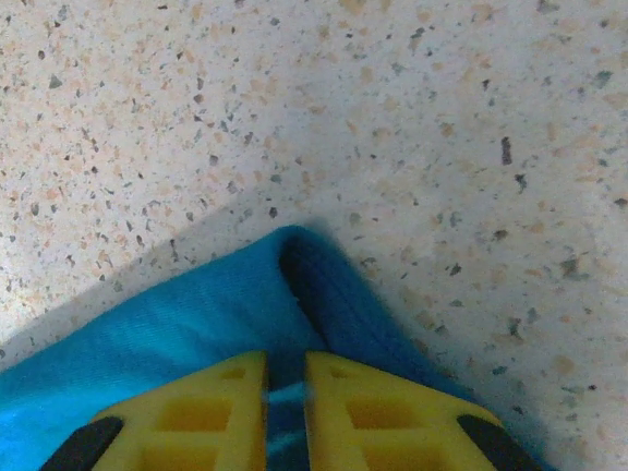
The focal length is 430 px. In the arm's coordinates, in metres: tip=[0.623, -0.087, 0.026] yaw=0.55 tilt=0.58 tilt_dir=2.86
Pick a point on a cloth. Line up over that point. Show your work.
Cloth: pixel (285, 297)
Going straight down, the gripper lands at: (287, 372)
Gap right in the image ≈ 0.001 m
Gap up in the image ≈ 0.017 m
Image right, in the arm's axes = (cos(yaw), sin(yaw)) = (cos(0.55), sin(0.55)) = (0.853, 0.523)
Image up, in the arm's axes = (-sin(yaw), cos(yaw)) = (-0.523, 0.853)
Move = gap right × image right + gap up × image up = 0.001 × (0.853, 0.523) + 0.017 × (-0.523, 0.853) = (-0.008, 0.015) m
Goal = tip + move = (0.623, -0.087) + (-0.008, 0.015) = (0.615, -0.072) m
Length of the move = √((-0.008)² + 0.015²) = 0.017 m
Lined up already (within 0.02 m)? 0.017 < 0.02, so yes
